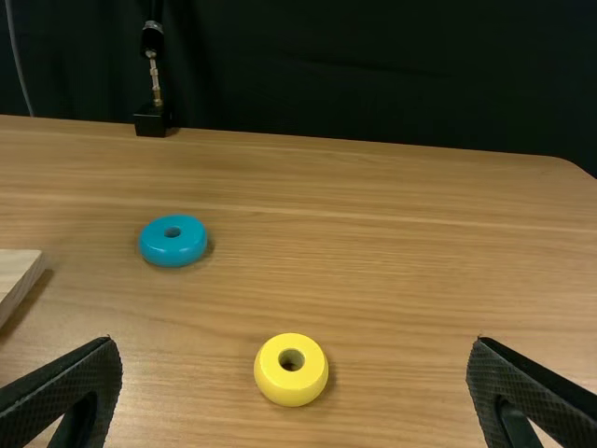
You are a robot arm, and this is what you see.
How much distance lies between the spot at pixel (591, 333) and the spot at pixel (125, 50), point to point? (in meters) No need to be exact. 0.77 m
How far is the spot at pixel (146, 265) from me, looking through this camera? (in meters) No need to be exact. 0.33 m
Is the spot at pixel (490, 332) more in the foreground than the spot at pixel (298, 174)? yep
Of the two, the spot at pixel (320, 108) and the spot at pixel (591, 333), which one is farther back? the spot at pixel (320, 108)
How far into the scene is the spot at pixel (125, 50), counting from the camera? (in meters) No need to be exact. 0.65 m
